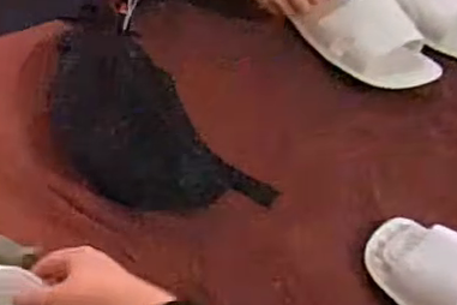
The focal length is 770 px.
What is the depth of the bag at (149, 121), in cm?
90.4
